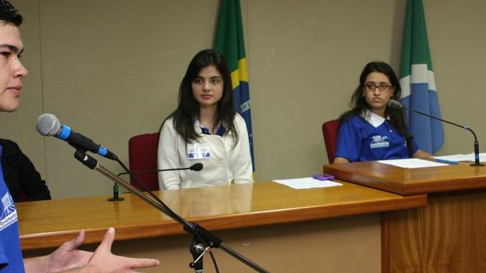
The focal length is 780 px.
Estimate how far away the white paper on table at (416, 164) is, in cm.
366.2
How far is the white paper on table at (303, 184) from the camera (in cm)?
338.5
